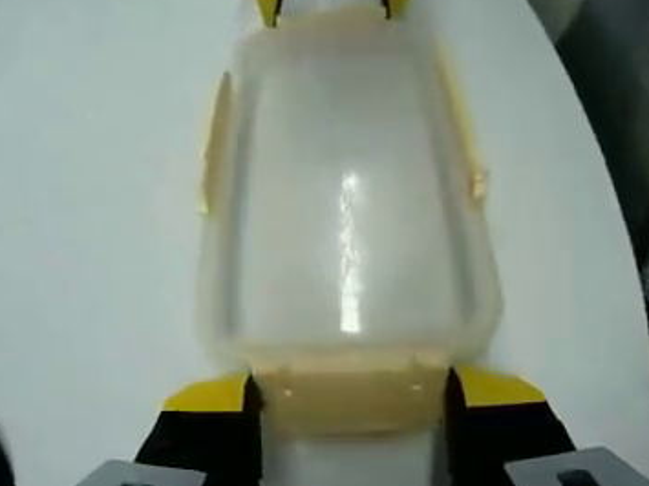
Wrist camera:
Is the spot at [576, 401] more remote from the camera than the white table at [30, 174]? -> No.
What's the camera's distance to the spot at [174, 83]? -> 21.0 cm.
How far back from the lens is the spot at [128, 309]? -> 15.9 cm.
